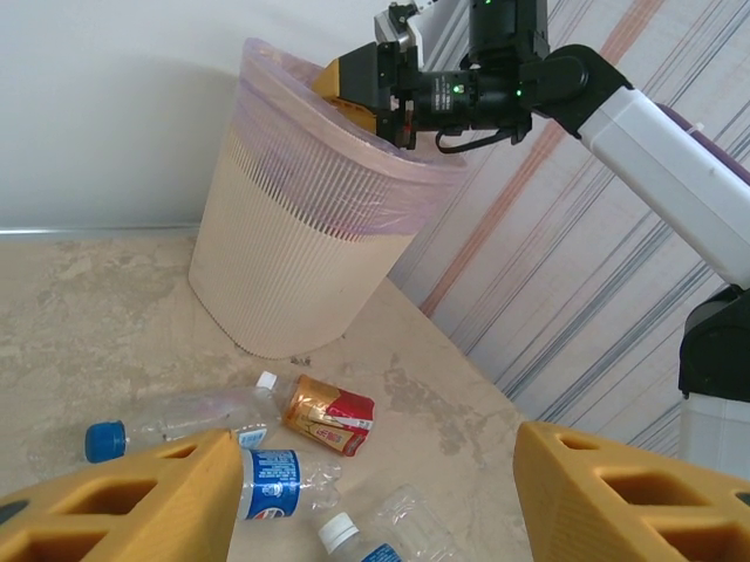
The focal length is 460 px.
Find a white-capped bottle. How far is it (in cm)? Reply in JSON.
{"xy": [287, 482], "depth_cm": 38.9}
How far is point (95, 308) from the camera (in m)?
0.502
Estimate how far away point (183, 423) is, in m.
0.391
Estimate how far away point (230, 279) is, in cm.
53.1
